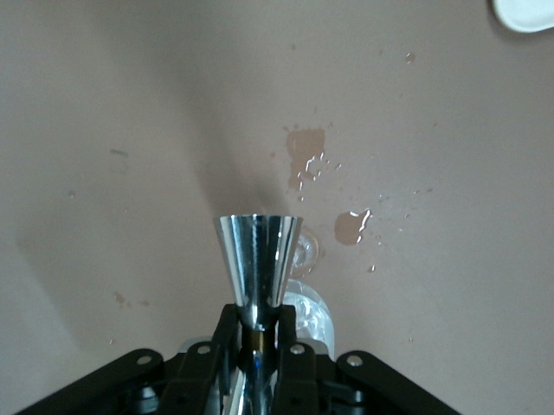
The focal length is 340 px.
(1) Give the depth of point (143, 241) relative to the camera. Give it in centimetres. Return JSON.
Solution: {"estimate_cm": 39.4}
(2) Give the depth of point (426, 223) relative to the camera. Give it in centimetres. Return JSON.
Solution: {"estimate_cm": 36.3}
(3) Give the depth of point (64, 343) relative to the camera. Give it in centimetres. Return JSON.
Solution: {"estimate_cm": 45.3}
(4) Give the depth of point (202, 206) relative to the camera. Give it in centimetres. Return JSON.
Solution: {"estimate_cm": 37.4}
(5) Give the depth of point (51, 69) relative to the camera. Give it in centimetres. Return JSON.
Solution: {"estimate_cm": 33.5}
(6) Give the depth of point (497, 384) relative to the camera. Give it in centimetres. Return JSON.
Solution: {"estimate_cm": 42.8}
